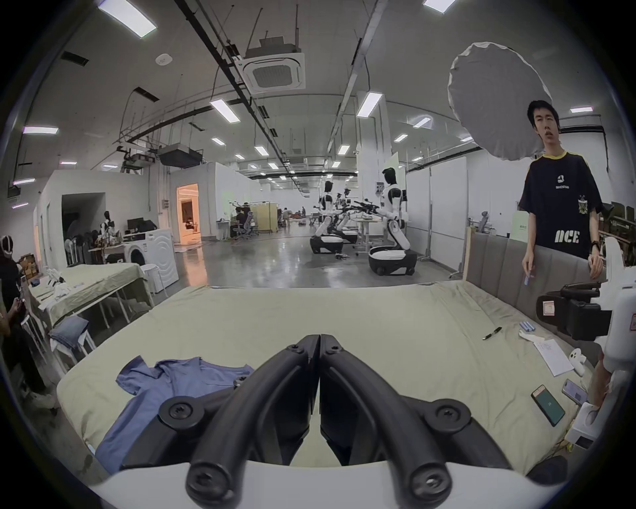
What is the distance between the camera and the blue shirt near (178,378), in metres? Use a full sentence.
The depth of the blue shirt near (178,378) is 0.379 metres.

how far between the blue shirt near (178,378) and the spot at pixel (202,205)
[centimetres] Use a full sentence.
The actual distance between the blue shirt near (178,378) and the spot at pixel (202,205) is close to 763.0 centimetres.

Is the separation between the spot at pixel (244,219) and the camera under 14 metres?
yes

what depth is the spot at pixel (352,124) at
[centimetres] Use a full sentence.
The distance between the lens and the spot at pixel (352,124) is 614.4 centimetres.

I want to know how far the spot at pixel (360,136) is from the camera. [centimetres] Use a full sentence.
Seen from the camera, the spot at pixel (360,136) lies at a depth of 548.2 centimetres.

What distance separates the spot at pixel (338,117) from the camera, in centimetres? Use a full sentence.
The z-distance from the camera to the spot at pixel (338,117) is 546.8 centimetres.

